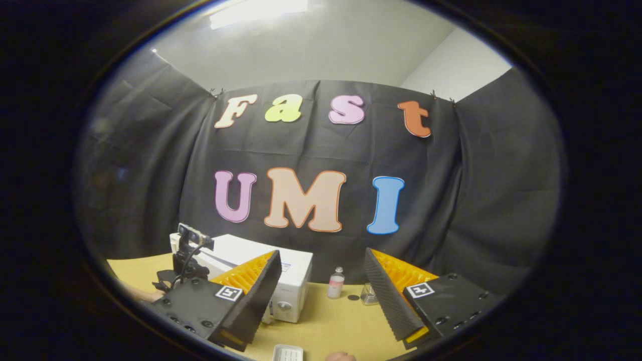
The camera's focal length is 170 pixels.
Please tell me the depth of the pink label near (335, 284) as seen from the camera.
=> 544 millimetres
Please tell me the depth of the surface at (374, 128) as seen from the camera.
=> 722 millimetres
Please tell me the depth of the surface at (396, 250) as seen from the camera.
=> 656 millimetres
Please tell me the depth of the surface at (261, 221) as seen from the camera.
=> 710 millimetres
Please tell me the depth of the surface at (404, 140) as seen from the camera.
=> 700 millimetres
Please tell me the depth of the surface at (443, 153) as seen from the camera.
=> 652 millimetres
Say the depth of the surface at (280, 199).
=> 715 millimetres
